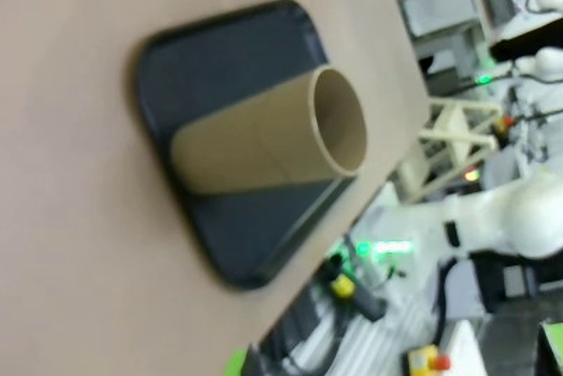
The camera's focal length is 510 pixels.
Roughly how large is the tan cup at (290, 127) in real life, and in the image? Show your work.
Actual size ≈ 16.8 cm
Opposite edges: (172, 145), (363, 117)
Apparent size = √((363 − 172)² + (145 − 117)²) = 193 px
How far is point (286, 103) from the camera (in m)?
0.36
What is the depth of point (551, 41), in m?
2.15
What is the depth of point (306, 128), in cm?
35.1
